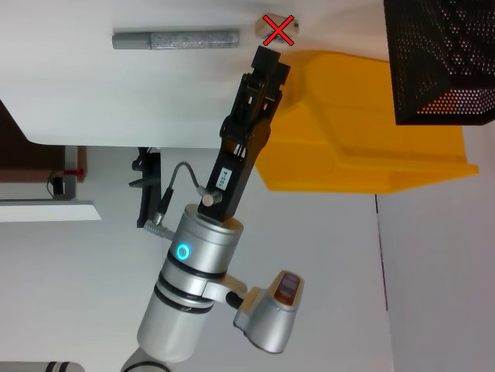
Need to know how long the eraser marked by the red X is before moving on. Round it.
4 cm
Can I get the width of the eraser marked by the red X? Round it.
2 cm
